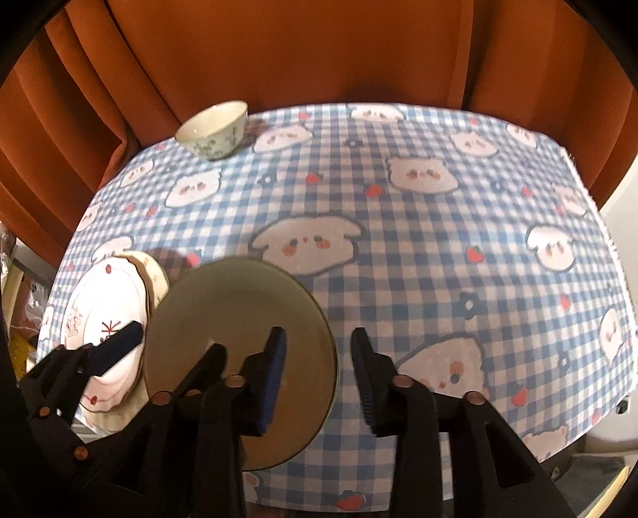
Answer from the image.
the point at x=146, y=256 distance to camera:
22.1cm
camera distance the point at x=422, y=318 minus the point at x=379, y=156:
-10.7cm
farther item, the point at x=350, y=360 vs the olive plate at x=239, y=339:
The point at x=350, y=360
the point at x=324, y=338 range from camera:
11.6cm
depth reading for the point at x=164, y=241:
28.5cm
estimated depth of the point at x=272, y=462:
9.3cm
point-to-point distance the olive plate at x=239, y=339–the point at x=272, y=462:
7.1cm
